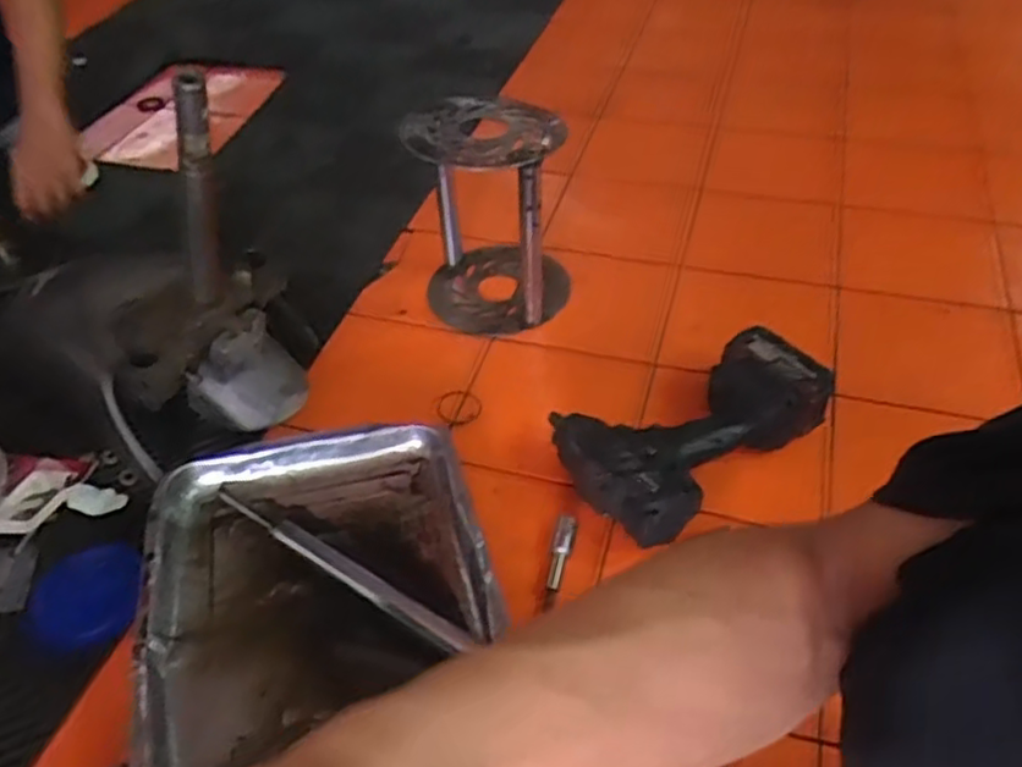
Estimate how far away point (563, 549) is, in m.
0.770
